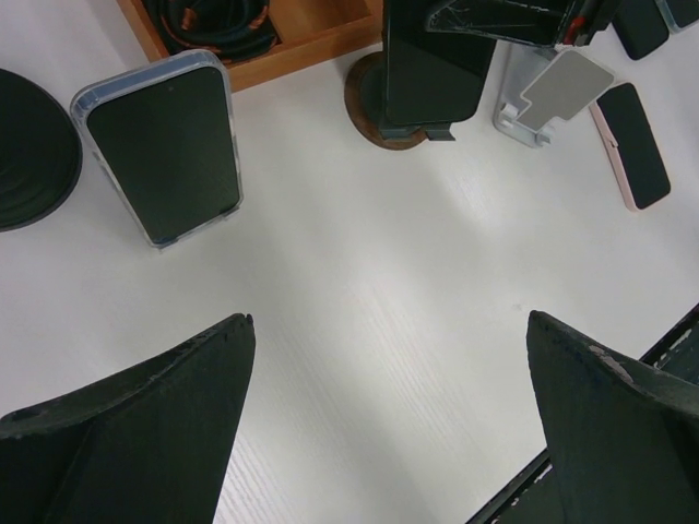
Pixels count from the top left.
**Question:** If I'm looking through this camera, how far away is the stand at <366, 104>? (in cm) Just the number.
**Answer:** 41.8

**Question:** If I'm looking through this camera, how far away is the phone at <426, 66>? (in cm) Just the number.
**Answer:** 32.8

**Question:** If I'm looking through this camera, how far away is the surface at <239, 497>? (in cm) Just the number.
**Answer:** 37.5

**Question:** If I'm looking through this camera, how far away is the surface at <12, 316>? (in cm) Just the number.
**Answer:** 34.0

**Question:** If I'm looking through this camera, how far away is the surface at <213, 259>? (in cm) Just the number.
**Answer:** 38.3

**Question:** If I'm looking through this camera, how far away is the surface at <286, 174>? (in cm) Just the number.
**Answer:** 40.7

